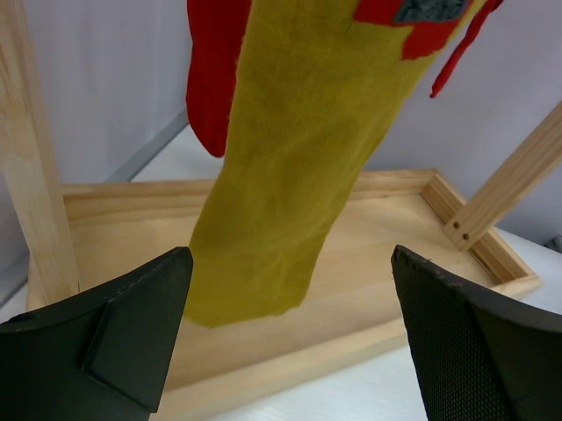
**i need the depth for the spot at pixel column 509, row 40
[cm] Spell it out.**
forty-eight centimetres

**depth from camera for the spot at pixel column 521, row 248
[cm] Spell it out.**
fifty-nine centimetres

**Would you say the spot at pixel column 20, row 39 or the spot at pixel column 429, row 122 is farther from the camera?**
the spot at pixel column 429, row 122

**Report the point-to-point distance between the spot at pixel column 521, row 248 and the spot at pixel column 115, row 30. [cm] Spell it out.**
sixty-eight centimetres

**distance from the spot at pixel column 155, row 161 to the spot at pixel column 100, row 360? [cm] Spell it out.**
forty-three centimetres

